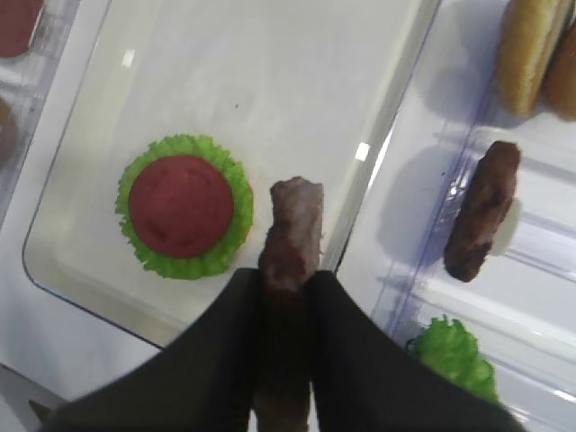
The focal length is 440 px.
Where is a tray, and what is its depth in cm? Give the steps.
Position in the image: (291, 85)
Endpoints: (79, 95), (362, 196)
Size in pixels = √((362 − 79)² + (196 − 95)²) = 300 px
Real size ≈ 24.8 cm
Depth = focal length × real size ÷ size in pixels = 440 × 24.8 ÷ 300 = 36.4 cm
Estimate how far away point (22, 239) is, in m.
0.404
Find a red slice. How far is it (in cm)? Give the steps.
Position in the image: (181, 202)
Endpoints: (143, 242), (216, 170)
Size in pixels = √((216 − 143)² + (242 − 170)²) = 103 px
Real size ≈ 8.1 cm
Depth = focal length × real size ÷ size in pixels = 440 × 8.1 ÷ 103 = 34.6 cm
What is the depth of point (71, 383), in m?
0.391
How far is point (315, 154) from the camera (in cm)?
34.8
